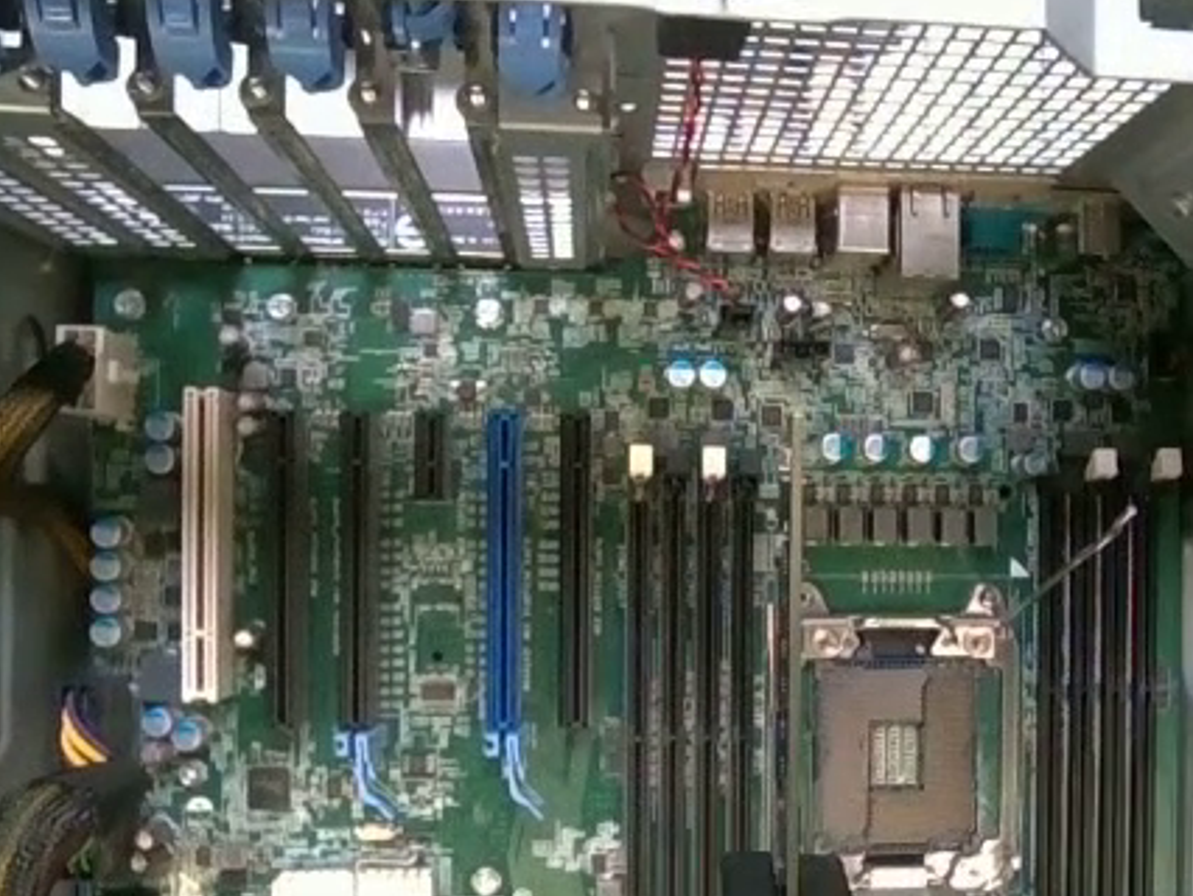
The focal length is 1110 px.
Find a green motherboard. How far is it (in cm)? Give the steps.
Pixel: (354, 858)
Endpoints: (133, 691), (1033, 640)
Size in pixels = √((1033 - 133)² + (691 - 640)²) = 901 px
Physical size ≈ 26.0 cm
Depth = focal length · physical size / size in pixels = 1110 · 26.0 / 901 = 32.0 cm
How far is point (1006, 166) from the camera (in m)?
0.290
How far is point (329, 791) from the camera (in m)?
0.315
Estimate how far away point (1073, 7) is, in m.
0.188
